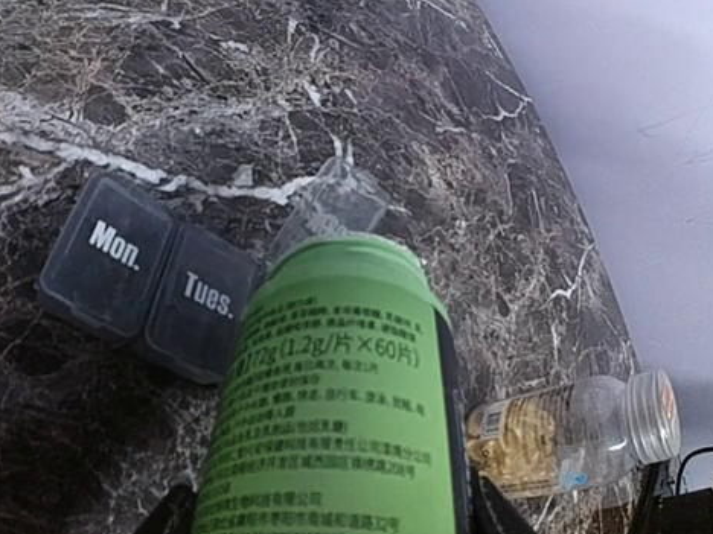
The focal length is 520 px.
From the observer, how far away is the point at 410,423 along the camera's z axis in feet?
0.26

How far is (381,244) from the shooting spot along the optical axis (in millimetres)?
113

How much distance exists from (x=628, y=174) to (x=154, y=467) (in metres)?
0.60

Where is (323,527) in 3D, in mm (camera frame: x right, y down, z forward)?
(-4, 34, 63)

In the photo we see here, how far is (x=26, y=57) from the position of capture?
0.14 m

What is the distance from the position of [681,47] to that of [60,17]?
61.8 centimetres

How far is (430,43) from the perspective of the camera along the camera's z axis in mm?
386

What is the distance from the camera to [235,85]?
0.21 meters

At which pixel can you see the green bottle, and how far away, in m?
[335, 365], 0.084 m

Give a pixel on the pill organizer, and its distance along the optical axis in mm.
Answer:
[150,277], 125 mm

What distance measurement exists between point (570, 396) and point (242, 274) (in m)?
0.15

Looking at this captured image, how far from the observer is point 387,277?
0.10 metres

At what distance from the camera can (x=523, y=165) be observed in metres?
0.44

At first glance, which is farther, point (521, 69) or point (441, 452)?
point (521, 69)

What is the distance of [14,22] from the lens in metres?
0.14

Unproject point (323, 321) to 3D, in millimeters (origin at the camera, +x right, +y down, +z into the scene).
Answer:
(-6, 10, 91)

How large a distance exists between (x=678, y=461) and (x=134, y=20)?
68.2 cm

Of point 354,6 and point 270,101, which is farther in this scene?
point 354,6

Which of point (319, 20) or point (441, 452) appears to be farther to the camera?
point (319, 20)
